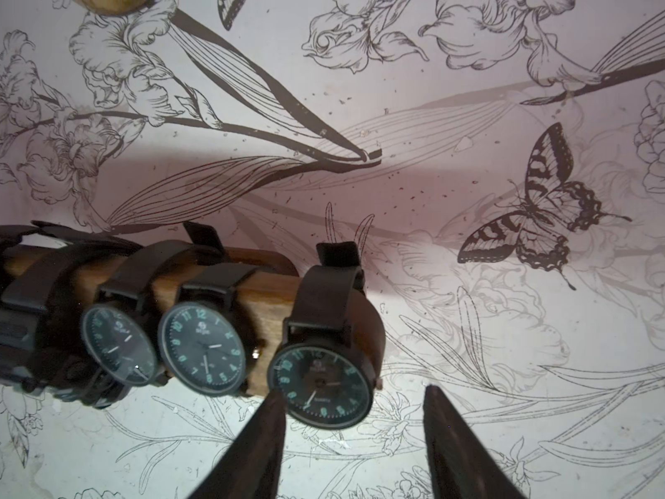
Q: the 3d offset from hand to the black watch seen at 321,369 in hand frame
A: Left 0.013 meters, then up 0.006 meters, then forward 0.009 meters.
